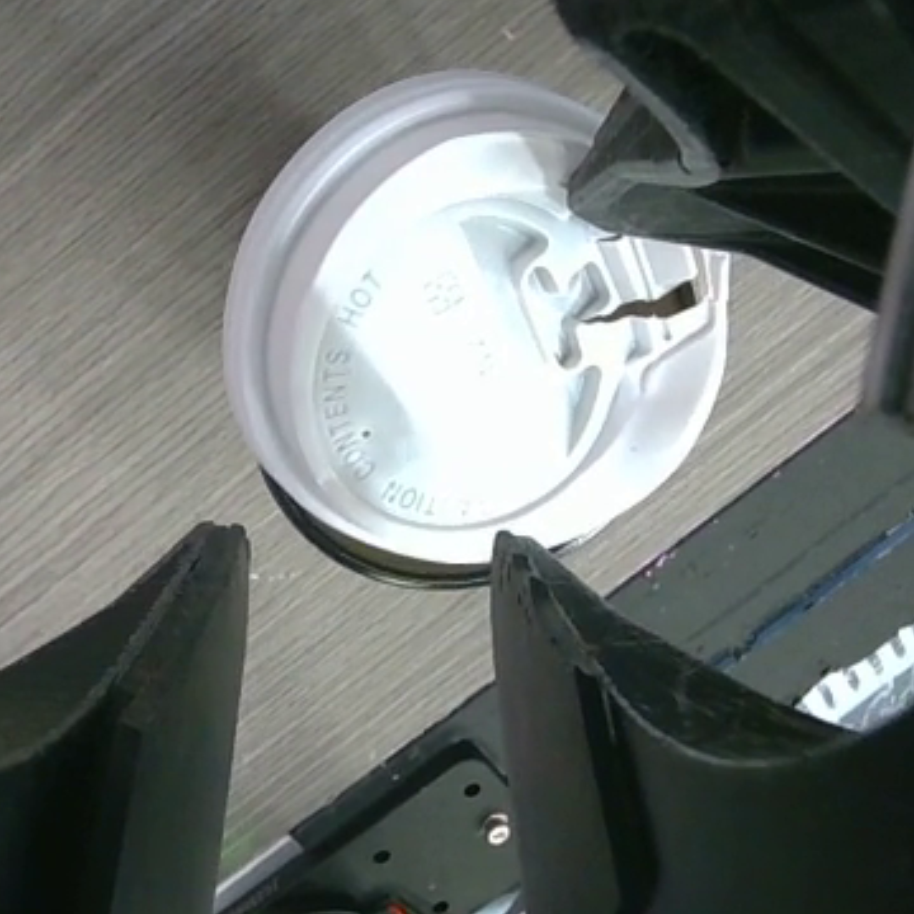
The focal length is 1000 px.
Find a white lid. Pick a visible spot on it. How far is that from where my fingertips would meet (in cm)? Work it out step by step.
Where the fingertips would meet: at (365, 549), depth ≈ 14.9 cm
White lid: at (427, 382), depth ≈ 16.9 cm
Ahead = object depth − fingertip depth = 16.9 − 14.9 = 2.0 cm
Right of the fingertips ≈ 1.0 cm
Down from the fingertips ≈ -2.6 cm
Straight-line distance = √(ahead² + right² + down²) = √(2.0² + 1.0² + (-2.6)²) = 3.4 cm
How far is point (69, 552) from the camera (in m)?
0.28
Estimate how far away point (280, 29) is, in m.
0.24
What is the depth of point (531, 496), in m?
0.18
